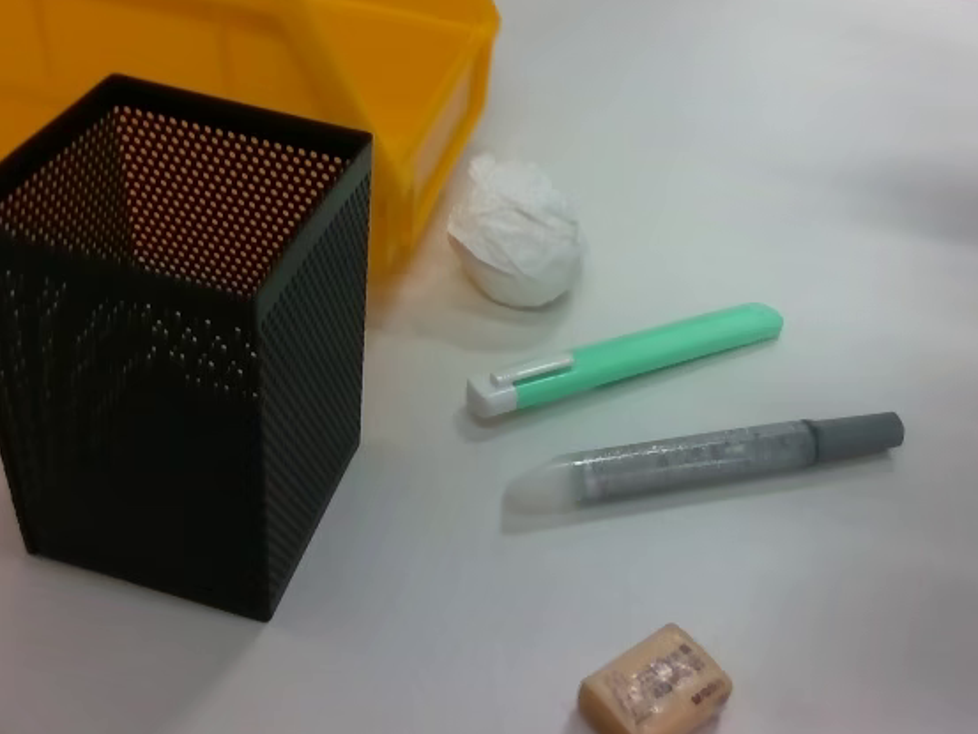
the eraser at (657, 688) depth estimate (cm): 26
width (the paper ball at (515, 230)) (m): 0.05
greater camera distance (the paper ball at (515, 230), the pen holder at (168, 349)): paper ball
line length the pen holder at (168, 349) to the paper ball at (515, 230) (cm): 17
